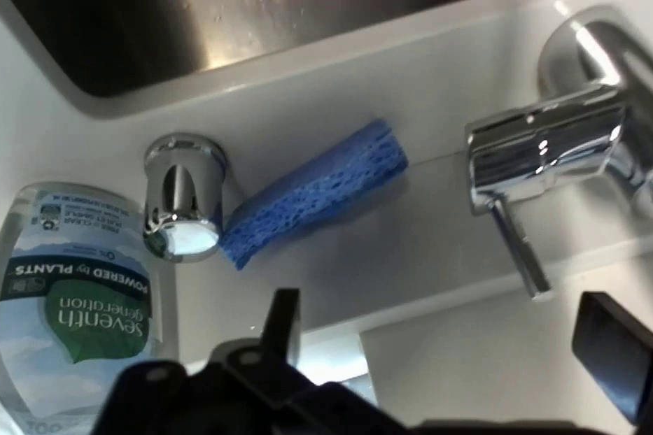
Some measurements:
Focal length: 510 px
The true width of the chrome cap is 4 cm.
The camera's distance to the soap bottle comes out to 26 cm.
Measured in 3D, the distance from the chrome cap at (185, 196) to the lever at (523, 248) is 17 cm.
